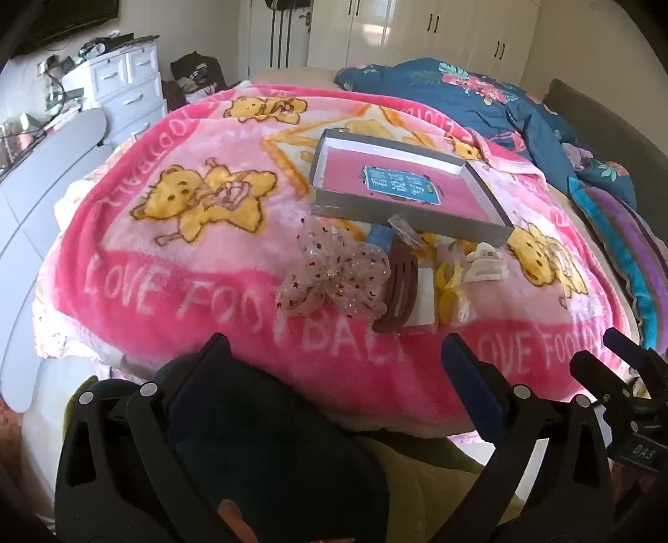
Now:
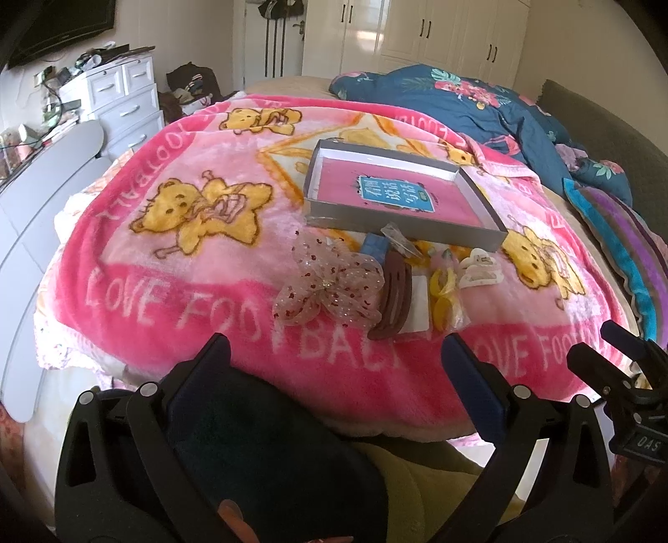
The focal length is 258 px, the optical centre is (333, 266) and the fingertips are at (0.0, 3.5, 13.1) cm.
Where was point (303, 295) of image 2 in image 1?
[307, 284]
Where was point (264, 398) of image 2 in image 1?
[268, 394]
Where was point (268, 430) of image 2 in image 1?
[273, 429]
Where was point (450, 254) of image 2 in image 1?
[456, 247]
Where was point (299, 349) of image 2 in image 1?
[301, 340]
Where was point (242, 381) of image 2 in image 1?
[244, 375]
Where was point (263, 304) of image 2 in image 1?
[266, 293]
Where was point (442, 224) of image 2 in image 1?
[449, 217]
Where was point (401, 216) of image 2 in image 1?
[408, 208]
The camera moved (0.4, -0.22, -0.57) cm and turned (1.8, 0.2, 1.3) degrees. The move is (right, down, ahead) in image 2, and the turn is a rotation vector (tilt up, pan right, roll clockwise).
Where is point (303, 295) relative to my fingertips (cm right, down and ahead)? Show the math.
Match in image 1: (307, 284)
Lens distortion: small
With the camera's turn undone = (307, 284) rotated by (-1.8, -0.2, -1.3) degrees = (307, 293)
Parallax in x = 307 - 303 = 4 px, too small to triangulate
Depth by eye ≈ 21.9 cm
Right of the camera = (x - centre x) × depth / focal length = (303 - 333) × 21.9 / 258 = -2.5 cm
Down from the camera = (y - centre y) × depth / focal length = (295 - 266) × 21.9 / 258 = 2.5 cm
From the fingertips = (right, down, depth) - fingertips = (-2.5, 2.5, 21.9) - (0.0, 3.5, 13.1) = (-2.5, -1.0, 8.8) cm
Between the fingers? no
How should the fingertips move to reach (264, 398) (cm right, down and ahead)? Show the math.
Match in image 1: (268, 394)
Lens distortion: too large to triangulate
Depth by eye ≈ 17.5 cm
Right of the camera ≈ -5.3 cm
Down from the camera ≈ 10.2 cm
From the fingertips = (right, down, depth) - fingertips = (-5.3, 10.2, 17.5) - (0.0, 3.5, 13.1) = (-5.3, 6.7, 4.4) cm
Between the fingers? no
